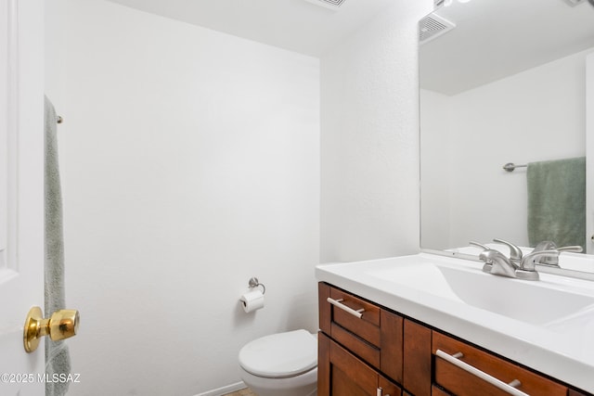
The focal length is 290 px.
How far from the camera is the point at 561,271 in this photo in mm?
963

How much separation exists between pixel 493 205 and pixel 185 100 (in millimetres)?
1690

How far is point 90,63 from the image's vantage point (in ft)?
4.82

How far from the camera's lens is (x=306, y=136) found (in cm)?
209

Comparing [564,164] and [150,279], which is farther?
[150,279]

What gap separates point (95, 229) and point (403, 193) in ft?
5.32

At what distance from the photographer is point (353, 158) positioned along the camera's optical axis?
5.90ft

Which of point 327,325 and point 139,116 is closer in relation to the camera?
point 327,325

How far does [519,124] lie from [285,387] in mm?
1495

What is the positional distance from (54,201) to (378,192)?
1411mm

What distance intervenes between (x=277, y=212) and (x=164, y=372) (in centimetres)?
114

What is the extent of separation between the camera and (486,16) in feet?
3.94

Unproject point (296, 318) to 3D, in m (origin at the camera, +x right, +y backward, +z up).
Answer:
(0.00, -2.03, -0.86)

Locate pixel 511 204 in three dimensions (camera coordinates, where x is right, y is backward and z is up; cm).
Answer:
(87, -116, -3)

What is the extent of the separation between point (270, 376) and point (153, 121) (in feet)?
4.83

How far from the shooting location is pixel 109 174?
1517 mm

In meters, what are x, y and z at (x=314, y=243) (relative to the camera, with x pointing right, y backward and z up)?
(0.13, -2.11, -0.34)

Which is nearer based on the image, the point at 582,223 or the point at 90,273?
the point at 582,223

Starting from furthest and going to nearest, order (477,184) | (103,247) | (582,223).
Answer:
1. (103,247)
2. (477,184)
3. (582,223)

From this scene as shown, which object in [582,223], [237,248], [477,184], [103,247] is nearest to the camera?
[582,223]

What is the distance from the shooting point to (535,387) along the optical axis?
1.73 ft

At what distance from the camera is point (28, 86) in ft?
1.53

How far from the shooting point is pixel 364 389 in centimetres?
90
